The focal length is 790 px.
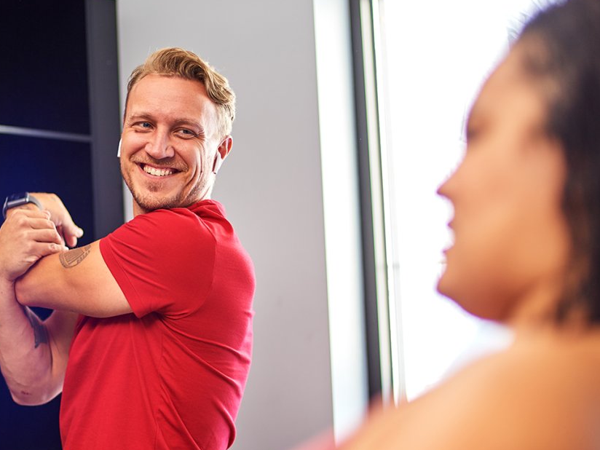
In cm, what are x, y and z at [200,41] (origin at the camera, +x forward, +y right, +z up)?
(279, -35, 65)

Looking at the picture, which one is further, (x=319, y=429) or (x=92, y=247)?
(x=319, y=429)

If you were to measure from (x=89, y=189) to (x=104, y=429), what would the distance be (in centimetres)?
152

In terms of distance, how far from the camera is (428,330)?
249 centimetres

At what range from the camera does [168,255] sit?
1.38 meters

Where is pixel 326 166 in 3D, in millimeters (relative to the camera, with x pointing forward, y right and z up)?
(2500, 84, 185)

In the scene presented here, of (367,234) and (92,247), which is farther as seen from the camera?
(367,234)

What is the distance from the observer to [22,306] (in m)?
1.43

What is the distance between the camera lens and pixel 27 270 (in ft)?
4.43

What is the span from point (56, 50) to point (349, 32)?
40.1 inches

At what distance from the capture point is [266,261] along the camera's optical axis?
8.48 feet

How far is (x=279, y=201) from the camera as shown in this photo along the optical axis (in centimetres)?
257

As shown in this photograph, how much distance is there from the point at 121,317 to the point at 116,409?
16 centimetres

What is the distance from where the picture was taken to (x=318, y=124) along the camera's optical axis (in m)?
2.50

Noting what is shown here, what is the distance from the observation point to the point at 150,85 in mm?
1538

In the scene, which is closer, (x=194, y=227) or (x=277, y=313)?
(x=194, y=227)

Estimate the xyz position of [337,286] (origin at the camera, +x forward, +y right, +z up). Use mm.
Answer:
(2497, 118, -194)

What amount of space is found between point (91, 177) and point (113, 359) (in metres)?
1.47

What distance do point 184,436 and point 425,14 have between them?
66.9 inches

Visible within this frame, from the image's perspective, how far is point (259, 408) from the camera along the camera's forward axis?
102 inches

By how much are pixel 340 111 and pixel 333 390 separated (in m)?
0.90
